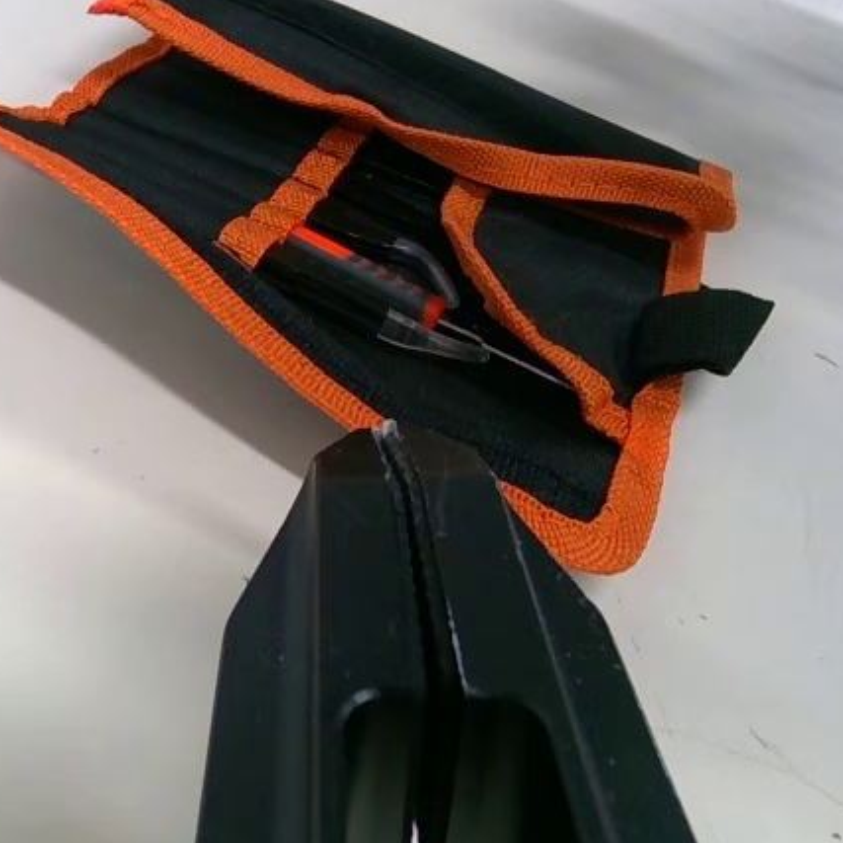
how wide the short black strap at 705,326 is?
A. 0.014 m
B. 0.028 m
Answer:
B
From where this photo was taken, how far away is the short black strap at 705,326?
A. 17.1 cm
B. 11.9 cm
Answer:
A
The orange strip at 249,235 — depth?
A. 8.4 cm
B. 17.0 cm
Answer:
B
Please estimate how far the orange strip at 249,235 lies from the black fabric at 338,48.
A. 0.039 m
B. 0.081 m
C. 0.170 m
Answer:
B
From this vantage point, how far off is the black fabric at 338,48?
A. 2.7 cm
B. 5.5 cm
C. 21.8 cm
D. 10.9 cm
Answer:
C
